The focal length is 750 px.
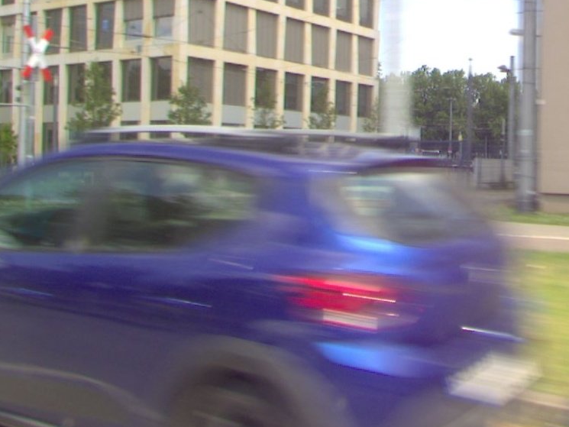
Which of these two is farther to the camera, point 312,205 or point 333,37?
point 333,37

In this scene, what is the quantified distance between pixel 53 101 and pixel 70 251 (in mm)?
54162

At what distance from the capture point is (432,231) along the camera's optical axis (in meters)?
2.96

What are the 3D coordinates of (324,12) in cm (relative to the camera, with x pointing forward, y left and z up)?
(5571, -290, 1439)

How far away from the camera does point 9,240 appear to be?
4.26 metres

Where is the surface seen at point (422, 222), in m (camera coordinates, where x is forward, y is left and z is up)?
(3.01, -0.56, -0.04)

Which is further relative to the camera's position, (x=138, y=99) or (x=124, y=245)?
(x=138, y=99)

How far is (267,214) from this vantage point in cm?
298

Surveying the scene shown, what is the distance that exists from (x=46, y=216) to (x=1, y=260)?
1.73 feet

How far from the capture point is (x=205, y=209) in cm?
320

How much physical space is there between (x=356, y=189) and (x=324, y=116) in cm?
4722

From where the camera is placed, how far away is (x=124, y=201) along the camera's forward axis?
361 cm

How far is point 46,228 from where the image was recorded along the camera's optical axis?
14.3ft

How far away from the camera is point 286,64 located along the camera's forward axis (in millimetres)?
52738

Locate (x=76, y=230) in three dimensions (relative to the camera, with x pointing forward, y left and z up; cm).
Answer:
(371, 91, -6)

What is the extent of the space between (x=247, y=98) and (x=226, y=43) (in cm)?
375

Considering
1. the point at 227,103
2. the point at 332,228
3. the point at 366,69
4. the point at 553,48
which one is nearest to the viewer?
the point at 332,228

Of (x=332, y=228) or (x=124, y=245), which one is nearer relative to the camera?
(x=332, y=228)

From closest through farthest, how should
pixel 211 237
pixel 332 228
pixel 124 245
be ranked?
1. pixel 332 228
2. pixel 211 237
3. pixel 124 245

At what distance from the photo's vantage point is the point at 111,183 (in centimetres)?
354

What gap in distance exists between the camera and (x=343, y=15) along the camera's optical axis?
189 ft

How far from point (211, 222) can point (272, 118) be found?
43.3 metres

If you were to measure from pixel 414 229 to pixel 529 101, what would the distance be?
15.1 metres
